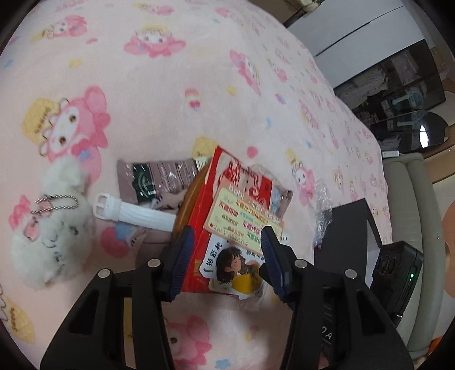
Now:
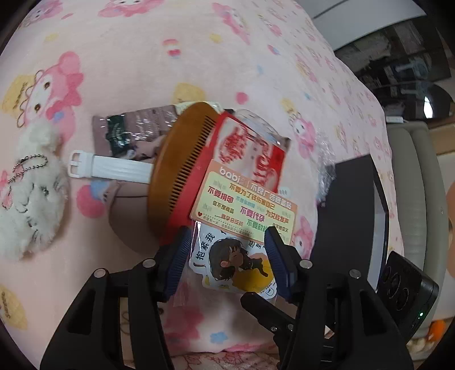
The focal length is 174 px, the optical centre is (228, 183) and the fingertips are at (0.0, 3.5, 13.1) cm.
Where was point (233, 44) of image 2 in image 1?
[247, 96]
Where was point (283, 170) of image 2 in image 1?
[284, 217]
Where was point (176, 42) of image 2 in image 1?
[197, 93]
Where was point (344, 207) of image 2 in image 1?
[339, 249]
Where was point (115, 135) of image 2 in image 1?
[141, 185]
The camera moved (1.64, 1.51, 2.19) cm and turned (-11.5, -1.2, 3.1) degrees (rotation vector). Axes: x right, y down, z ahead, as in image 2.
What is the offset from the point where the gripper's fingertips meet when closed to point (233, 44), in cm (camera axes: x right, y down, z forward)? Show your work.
Match in image 1: (247, 96)
Lens distortion: significant, but it mostly cancels in the depth
Without the rotation = (247, 96) rotated by (11.5, 1.2, -3.1) degrees = (247, 45)
Shift in x = 247 − 233 = 14 px
Pixels from centre = 247 − 228 = 19 px
Depth = (focal length × move right − pixels from centre × move ahead) ÷ shift = (174 × 1.64 − 19 × 2.19) ÷ 14 = (285.36 − 41.61) ÷ 14 = 243.75 ÷ 14 = 17.4 cm
Right of the camera ≈ 0.7 cm
Down from the camera ≈ -18.2 cm
From the fingertips = (right, down, depth) − fingertips = (0.7, -18.2, 17.4) − (0.0, 3.5, 13.1) = (0.7, -21.7, 4.3) cm
Is that point where the fingertips would close? no
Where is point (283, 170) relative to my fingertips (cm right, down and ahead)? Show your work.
Match in image 1: (284, 217)
Lens distortion: too large to triangulate
Depth by eye ≈ 21.1 cm
Right of the camera ≈ 6.9 cm
Down from the camera ≈ -1.6 cm
From the fingertips = (right, down, depth) − fingertips = (6.9, -1.6, 21.1) − (0.0, 3.5, 13.1) = (6.9, -5.1, 8.0) cm
Is that point where the fingertips would close? no
